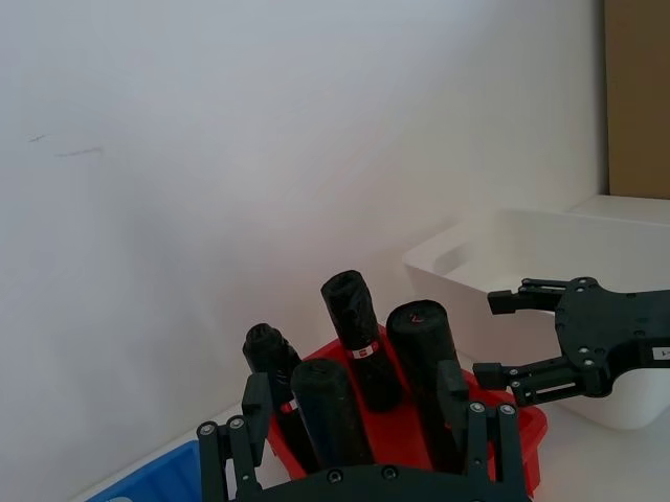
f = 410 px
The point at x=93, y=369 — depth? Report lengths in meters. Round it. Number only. 0.45
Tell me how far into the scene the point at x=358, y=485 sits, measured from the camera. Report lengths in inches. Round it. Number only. 5
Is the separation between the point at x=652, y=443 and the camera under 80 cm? yes
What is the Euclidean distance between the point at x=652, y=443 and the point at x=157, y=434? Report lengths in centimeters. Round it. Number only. 50
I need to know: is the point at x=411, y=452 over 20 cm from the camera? yes
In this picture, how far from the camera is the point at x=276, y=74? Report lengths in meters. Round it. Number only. 0.49
